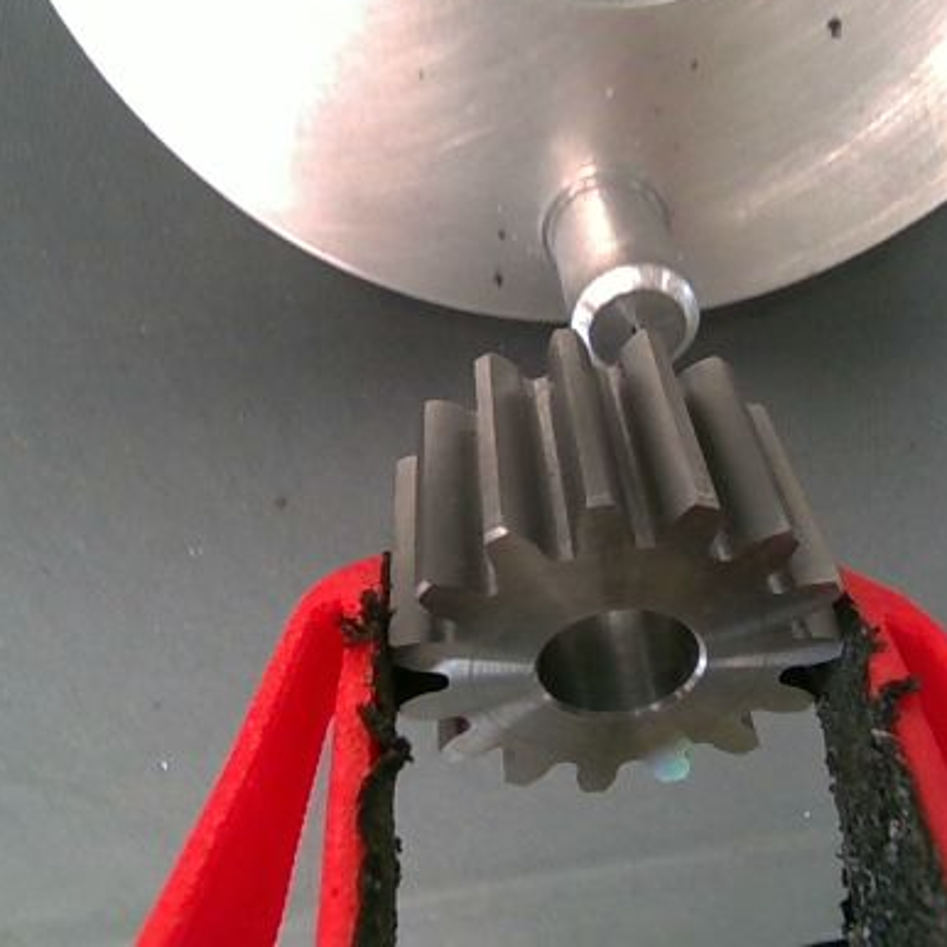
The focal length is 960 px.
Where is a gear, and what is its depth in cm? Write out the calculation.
Pixel: (614, 572)
Opposite edges: (393, 555), (834, 568)
Size in the image = sqrt((834 - 393)^2 + (568 - 555)^2) = 441 px
True size ≈ 3.9 cm
Distance from the camera = focal length * true size / size in the image = 960 * 3.9 / 441 = 8.5 cm
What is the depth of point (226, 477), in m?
0.152
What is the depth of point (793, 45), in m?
0.114
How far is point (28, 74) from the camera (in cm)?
11.5
